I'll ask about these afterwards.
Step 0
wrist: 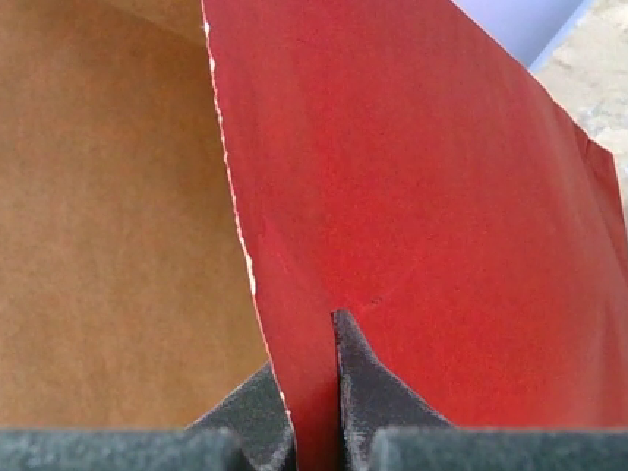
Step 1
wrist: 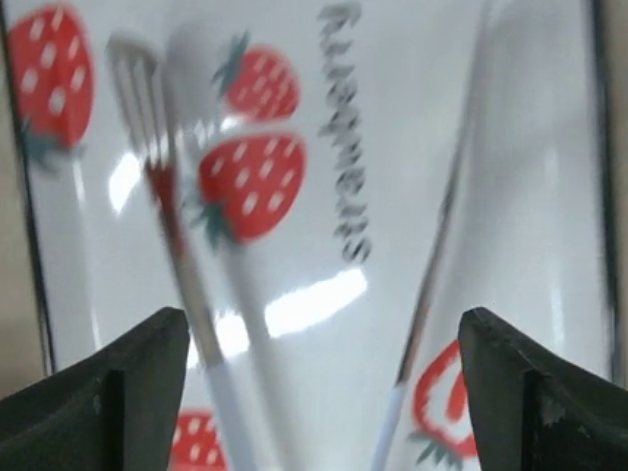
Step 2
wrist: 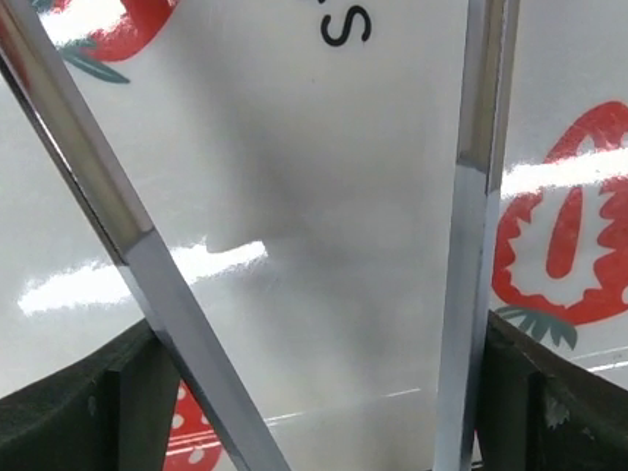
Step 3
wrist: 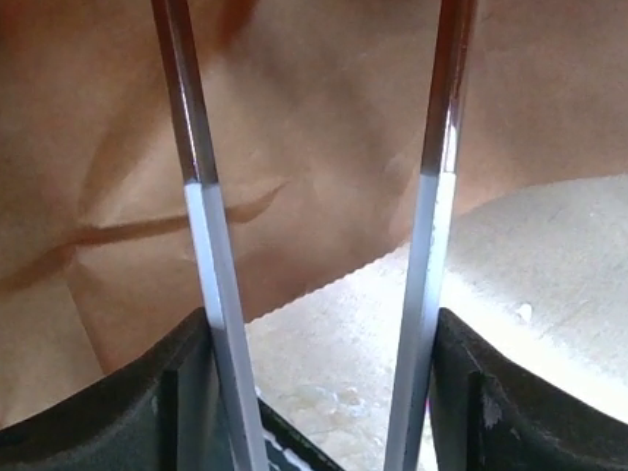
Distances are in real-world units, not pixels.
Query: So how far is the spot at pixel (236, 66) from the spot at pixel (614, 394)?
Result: 16.6 centimeters
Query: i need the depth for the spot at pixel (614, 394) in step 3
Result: 21.5 centimeters
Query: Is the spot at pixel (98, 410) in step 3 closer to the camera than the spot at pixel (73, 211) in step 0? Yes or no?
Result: Yes
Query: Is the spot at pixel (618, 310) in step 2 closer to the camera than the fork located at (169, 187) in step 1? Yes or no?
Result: Yes
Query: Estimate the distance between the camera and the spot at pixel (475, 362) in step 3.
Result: 10.5 centimeters
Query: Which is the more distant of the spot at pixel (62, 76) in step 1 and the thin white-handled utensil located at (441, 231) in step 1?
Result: The spot at pixel (62, 76) in step 1
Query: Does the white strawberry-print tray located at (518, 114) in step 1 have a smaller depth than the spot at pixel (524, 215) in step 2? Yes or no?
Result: No
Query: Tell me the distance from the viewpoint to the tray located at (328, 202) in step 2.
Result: 16.0 centimeters
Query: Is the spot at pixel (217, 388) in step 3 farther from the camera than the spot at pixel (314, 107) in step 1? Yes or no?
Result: No
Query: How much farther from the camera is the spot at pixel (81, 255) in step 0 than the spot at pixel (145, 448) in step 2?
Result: 10.0 centimeters
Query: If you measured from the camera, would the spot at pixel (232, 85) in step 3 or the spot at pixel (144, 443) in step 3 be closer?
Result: The spot at pixel (144, 443) in step 3
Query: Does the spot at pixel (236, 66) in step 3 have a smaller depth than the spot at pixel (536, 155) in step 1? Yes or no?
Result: Yes
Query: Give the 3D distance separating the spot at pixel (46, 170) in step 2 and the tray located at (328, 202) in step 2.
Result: 7.2 centimeters
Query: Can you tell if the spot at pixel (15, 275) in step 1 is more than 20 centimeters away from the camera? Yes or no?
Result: Yes
